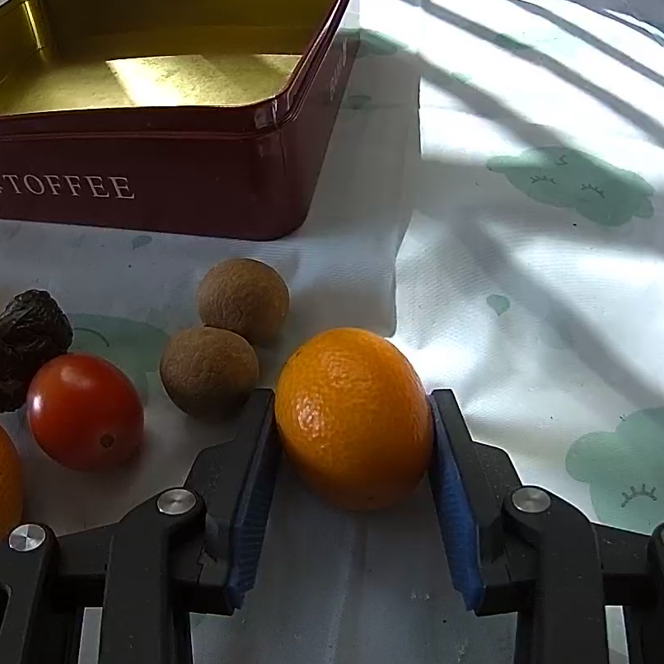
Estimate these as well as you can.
the smooth orange fruit located at x=351, y=399 width estimate = 0.031m
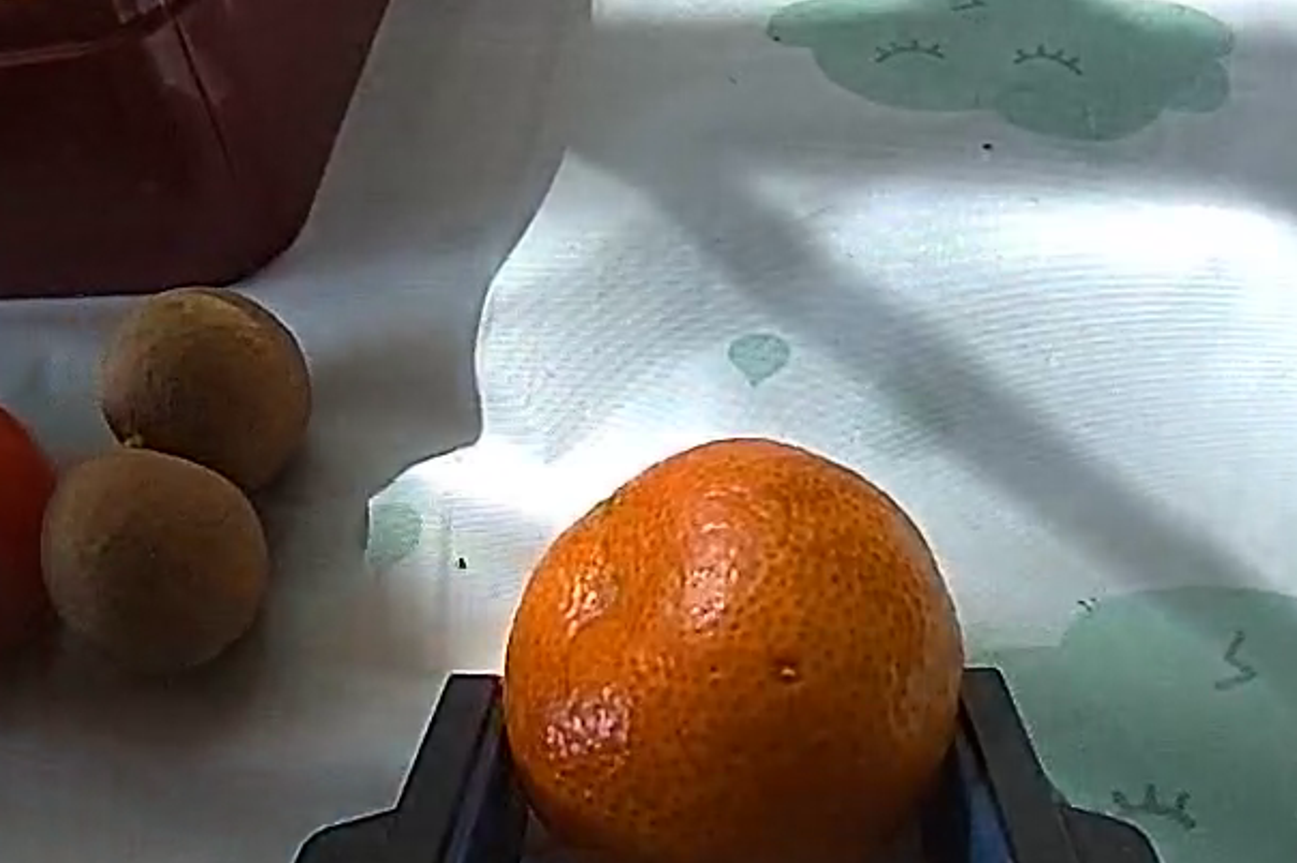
the orange located at x=733, y=666 width estimate = 0.037m
